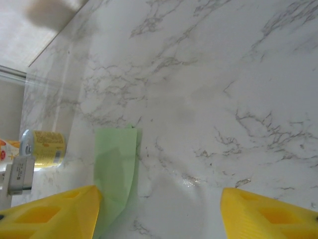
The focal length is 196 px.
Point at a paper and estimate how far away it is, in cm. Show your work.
Pixel: (115, 159)
Opposite edges: (112, 222), (116, 128)
Size in the image = √((116 − 112)² + (222 − 128)²) = 94 px
True size ≈ 13.3 cm
Depth = focal length × true size ÷ size in the image = 196 × 13.3 ÷ 94 = 27.7 cm
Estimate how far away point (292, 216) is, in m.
0.066
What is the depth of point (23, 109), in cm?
64.2
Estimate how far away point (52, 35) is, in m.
0.540
